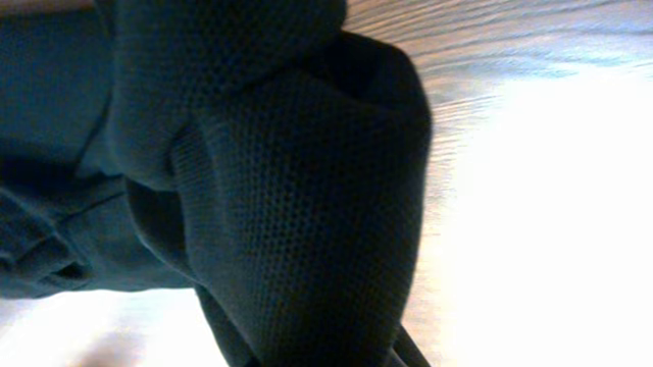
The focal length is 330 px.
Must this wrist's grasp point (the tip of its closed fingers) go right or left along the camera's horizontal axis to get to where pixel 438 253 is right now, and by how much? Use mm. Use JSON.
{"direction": "right", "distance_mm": 64}

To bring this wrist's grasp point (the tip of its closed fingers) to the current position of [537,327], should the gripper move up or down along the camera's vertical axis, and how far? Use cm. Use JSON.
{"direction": "down", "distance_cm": 5.3}

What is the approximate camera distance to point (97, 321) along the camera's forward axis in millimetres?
332

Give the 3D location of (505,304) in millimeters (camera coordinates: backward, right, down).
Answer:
(-194, 107, 72)

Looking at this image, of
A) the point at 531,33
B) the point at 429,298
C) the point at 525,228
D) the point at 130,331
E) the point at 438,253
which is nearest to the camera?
the point at 531,33

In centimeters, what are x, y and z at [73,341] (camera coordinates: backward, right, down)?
(-37.3, -28.4, 18.1)

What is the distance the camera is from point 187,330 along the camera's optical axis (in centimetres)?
29.9

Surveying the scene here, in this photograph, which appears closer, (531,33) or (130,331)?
(531,33)

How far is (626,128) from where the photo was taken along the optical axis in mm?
130

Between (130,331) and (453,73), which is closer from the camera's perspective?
(453,73)

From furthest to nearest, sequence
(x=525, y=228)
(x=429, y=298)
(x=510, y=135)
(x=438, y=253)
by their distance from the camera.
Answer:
(x=429, y=298)
(x=438, y=253)
(x=525, y=228)
(x=510, y=135)

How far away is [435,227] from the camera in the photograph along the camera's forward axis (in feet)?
0.579

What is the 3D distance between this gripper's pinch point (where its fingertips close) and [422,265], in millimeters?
114

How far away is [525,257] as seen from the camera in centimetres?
17.3

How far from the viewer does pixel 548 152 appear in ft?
0.466

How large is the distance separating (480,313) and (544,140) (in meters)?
0.117

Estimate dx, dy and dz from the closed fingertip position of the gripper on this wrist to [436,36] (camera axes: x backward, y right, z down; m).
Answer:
(-0.034, 0.044, -0.092)

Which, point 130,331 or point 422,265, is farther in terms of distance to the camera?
point 130,331

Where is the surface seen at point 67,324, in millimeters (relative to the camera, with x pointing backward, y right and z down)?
(-353, -276, 154)

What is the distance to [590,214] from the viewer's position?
153 mm

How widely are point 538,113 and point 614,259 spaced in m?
0.091

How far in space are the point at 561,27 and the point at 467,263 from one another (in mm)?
121

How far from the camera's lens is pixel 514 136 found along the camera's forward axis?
14.2 centimetres

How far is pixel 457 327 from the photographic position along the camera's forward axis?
21.4cm

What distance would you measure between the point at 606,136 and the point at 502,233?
0.062 metres

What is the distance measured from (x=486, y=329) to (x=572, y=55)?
166 mm

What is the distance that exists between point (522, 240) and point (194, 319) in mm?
259
